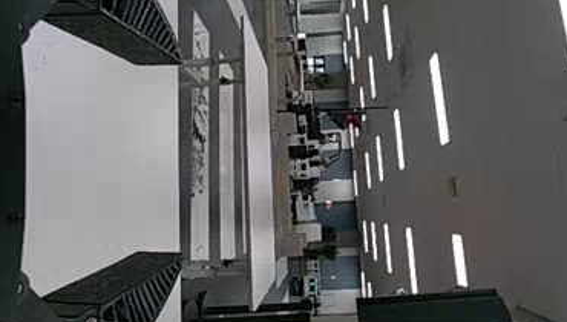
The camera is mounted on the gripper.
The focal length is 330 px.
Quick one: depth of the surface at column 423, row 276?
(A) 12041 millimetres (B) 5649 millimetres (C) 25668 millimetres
B

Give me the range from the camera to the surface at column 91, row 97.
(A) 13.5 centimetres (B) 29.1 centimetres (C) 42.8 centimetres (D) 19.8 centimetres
C

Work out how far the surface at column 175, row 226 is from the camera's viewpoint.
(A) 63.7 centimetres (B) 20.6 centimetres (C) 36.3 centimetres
A

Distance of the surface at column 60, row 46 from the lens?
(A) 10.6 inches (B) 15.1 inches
B

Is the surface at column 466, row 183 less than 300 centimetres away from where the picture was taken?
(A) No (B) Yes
A

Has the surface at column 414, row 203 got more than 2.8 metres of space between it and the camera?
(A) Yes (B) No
A

